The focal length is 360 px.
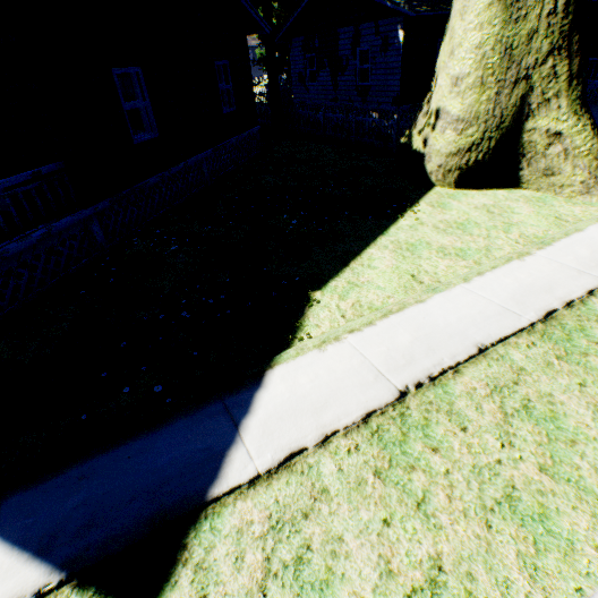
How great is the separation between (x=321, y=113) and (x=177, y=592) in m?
18.1

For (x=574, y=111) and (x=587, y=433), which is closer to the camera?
(x=587, y=433)

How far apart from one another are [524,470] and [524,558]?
0.74m

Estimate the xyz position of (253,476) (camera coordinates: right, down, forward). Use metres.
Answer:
(-0.43, 1.64, 3.43)

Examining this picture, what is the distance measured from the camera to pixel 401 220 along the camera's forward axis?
327 inches

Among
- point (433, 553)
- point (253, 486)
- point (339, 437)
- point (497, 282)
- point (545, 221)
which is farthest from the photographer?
point (545, 221)

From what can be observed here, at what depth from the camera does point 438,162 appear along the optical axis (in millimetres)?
9672

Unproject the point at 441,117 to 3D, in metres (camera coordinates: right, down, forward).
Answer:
(3.72, -4.79, 9.43)

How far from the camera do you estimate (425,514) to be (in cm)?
304

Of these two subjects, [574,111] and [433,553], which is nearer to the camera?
[433,553]

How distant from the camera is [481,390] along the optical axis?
4.04 metres

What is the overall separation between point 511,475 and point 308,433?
1.83 metres

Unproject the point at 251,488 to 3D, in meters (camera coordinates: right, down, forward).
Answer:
(-0.43, 1.70, 3.32)

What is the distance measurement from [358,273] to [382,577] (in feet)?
14.9

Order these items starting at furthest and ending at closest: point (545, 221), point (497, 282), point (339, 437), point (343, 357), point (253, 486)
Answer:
point (545, 221)
point (497, 282)
point (343, 357)
point (339, 437)
point (253, 486)

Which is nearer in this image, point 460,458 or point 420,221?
point 460,458

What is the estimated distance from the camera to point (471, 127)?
8912mm

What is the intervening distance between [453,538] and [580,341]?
3.08 metres

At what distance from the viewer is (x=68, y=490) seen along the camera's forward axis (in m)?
3.44

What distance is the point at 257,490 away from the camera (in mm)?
3304

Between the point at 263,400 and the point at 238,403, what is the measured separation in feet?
0.93

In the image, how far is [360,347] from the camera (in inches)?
188

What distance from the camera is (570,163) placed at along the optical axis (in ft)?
27.2
